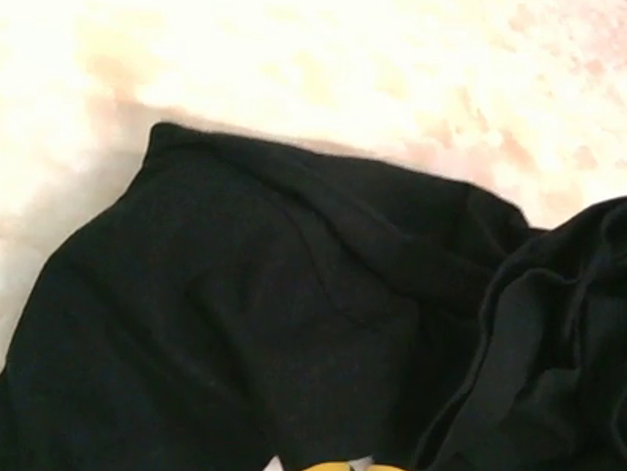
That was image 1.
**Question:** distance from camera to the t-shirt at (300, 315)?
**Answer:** It's about 266 mm away.

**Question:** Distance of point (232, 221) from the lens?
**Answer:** Estimated at 264 mm.

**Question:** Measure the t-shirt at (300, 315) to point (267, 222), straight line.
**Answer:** That's roughly 43 mm.

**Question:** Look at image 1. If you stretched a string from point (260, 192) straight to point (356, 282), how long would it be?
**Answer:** Estimated: 61 mm.

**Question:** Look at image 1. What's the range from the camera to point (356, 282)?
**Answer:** Approximately 289 mm.

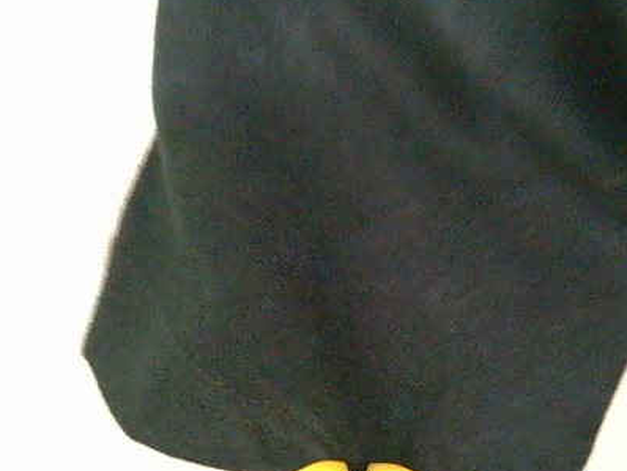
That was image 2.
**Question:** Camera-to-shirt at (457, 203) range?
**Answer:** About 120 mm from the camera.

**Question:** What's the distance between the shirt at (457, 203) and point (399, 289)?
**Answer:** About 20 mm, straight-line.

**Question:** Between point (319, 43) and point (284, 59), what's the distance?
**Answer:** It's about 7 mm.

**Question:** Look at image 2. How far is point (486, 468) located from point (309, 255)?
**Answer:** I get 56 mm.

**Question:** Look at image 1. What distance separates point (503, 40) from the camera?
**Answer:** Around 497 mm.

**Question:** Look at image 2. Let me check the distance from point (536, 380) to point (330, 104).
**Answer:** It comes to 68 mm.

